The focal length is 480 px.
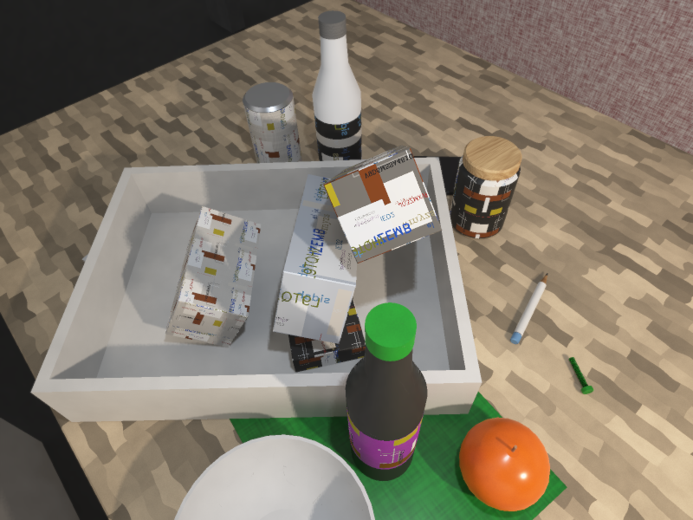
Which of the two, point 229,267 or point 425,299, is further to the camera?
point 425,299

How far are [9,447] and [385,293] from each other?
40.65 inches

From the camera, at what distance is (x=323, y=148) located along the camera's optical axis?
630 millimetres

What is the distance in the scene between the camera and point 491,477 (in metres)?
0.38

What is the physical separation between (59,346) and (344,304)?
0.28 meters

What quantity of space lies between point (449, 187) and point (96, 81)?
93.38 inches

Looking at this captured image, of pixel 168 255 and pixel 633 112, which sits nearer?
pixel 168 255

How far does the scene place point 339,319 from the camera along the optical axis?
0.44 metres

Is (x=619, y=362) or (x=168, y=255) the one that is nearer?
(x=619, y=362)

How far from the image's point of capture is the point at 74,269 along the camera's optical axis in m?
0.61

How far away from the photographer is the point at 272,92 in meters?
0.63

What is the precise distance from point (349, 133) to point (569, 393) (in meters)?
0.39

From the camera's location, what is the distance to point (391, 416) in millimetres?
326

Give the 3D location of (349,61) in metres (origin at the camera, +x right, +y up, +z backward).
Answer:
(0.006, 0.371, -0.897)

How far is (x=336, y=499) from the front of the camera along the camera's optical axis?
1.361 feet

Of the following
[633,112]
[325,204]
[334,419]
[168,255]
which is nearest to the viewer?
[334,419]

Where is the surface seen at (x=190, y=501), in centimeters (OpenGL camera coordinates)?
(-12.6, -19.5, -38.8)

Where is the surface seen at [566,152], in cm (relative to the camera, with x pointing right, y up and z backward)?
(32.7, 15.9, -71.5)

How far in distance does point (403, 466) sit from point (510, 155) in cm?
35.1

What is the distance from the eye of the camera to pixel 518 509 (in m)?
0.39

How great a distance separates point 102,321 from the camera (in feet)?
1.73

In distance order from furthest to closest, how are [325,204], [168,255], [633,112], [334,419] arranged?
[633,112], [168,255], [325,204], [334,419]

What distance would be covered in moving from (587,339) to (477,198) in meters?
0.20
